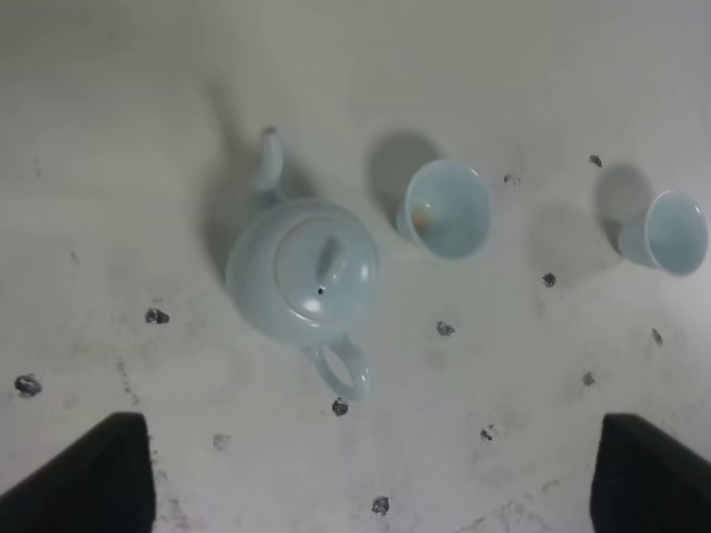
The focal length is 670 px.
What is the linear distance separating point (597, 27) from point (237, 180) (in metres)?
0.29

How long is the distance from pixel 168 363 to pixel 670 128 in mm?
399

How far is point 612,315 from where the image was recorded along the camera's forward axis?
469 mm

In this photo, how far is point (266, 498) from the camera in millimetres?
354

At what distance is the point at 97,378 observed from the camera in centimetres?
32.3

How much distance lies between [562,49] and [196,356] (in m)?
0.32

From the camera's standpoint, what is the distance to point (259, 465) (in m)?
0.35

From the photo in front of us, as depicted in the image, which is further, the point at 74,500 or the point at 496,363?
the point at 496,363

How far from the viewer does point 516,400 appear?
1.406 ft

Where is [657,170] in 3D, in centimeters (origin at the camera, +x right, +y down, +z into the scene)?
(21.6, -7.4, 49.8)

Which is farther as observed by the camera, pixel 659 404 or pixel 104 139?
pixel 659 404

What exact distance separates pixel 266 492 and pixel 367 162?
191mm

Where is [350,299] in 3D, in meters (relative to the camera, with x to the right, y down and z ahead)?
(-0.005, 0.013, 0.301)

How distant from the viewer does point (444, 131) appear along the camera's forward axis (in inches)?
16.47

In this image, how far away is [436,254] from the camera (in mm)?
364

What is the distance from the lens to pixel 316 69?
38.3cm

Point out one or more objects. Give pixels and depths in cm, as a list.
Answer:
- teapot (304, 273): 29.1 cm
